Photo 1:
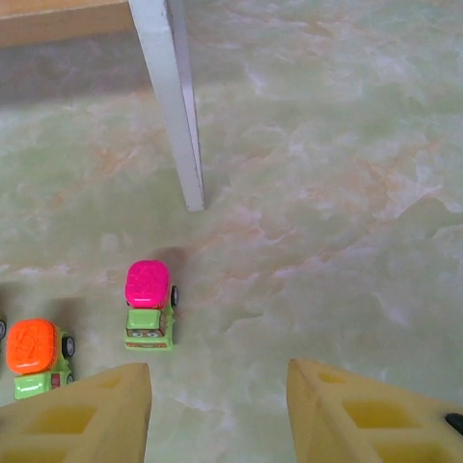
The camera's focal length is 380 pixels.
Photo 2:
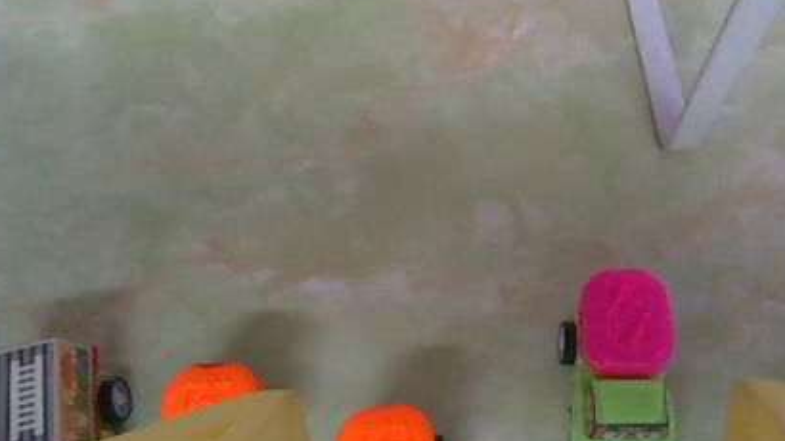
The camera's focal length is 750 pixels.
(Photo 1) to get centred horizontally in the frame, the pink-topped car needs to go right.
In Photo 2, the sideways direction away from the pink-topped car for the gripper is left.
